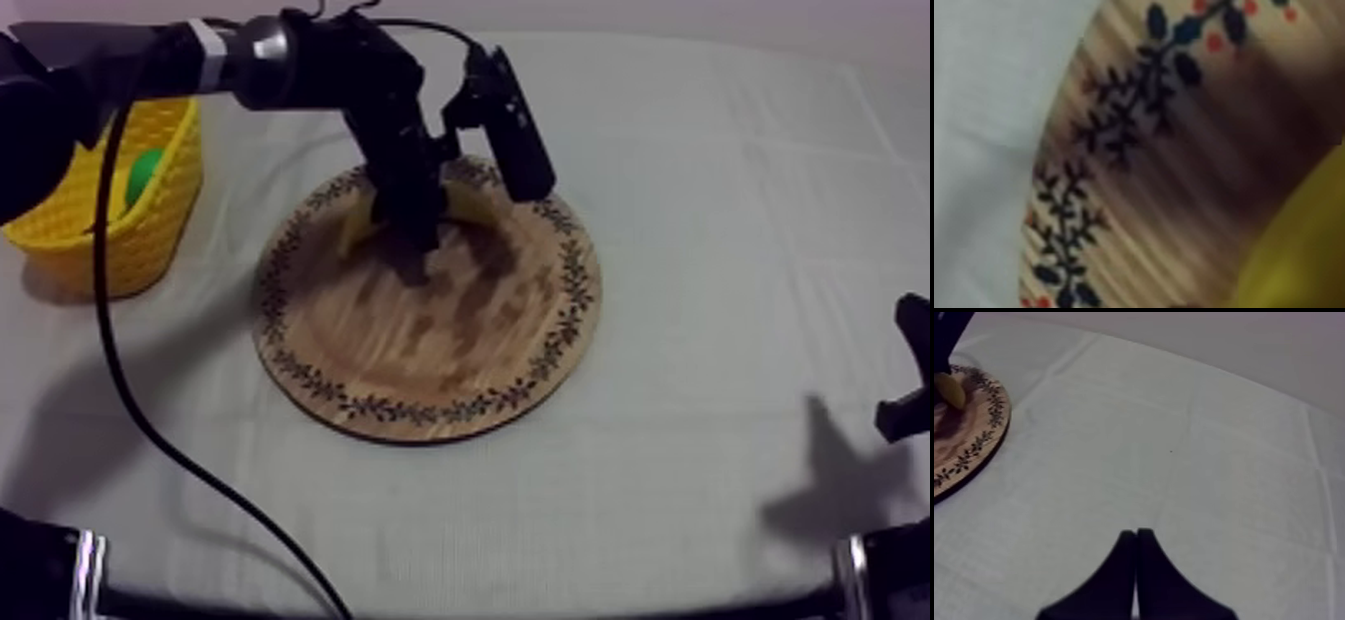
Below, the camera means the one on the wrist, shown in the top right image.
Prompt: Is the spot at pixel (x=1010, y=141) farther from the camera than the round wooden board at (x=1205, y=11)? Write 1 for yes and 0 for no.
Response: 1

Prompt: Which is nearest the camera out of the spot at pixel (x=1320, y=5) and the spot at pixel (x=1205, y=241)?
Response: the spot at pixel (x=1320, y=5)

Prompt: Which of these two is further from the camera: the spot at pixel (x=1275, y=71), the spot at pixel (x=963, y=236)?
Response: the spot at pixel (x=963, y=236)

